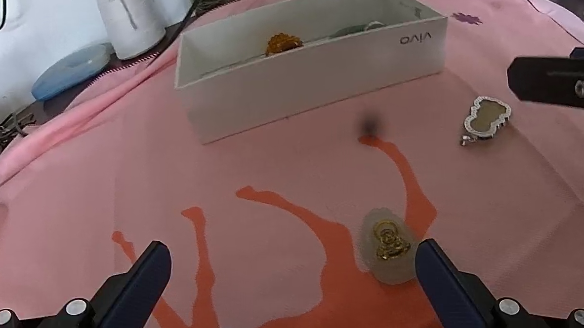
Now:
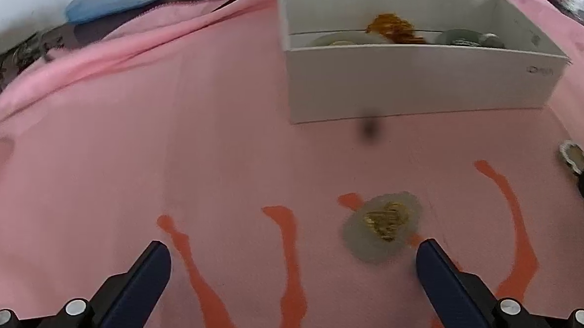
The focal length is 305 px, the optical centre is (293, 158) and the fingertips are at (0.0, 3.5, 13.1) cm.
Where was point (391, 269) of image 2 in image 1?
[282, 237]
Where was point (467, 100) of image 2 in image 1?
[349, 87]
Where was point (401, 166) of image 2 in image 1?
[290, 156]
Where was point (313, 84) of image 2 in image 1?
[205, 109]
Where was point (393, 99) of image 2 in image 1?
[278, 104]
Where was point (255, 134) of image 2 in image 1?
[176, 159]
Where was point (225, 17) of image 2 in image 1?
[154, 72]
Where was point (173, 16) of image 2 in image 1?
[114, 80]
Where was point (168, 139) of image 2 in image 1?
[116, 177]
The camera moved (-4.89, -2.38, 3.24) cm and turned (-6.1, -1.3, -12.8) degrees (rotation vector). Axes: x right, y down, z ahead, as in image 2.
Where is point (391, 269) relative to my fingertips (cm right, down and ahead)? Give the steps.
Match in image 1: (282, 237)
Lens distortion: too large to triangulate
Depth ~ 11.3 cm
Right of the camera ~ 4.0 cm
Down from the camera ~ 4.5 cm
From the fingertips = (right, down, depth) - fingertips = (4.0, 4.5, 11.3) - (0.0, 3.5, 13.1) = (4.0, 1.0, -1.8) cm
Between the fingers? maybe
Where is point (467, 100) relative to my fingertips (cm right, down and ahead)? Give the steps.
Match in image 1: (349, 87)
Lens distortion: too large to triangulate
Depth ~ 15.5 cm
Right of the camera ~ 10.1 cm
Down from the camera ~ -3.4 cm
From the fingertips = (right, down, depth) - fingertips = (10.1, -3.4, 15.5) - (0.0, 3.5, 13.1) = (10.1, -6.9, 2.4) cm
Between the fingers? no
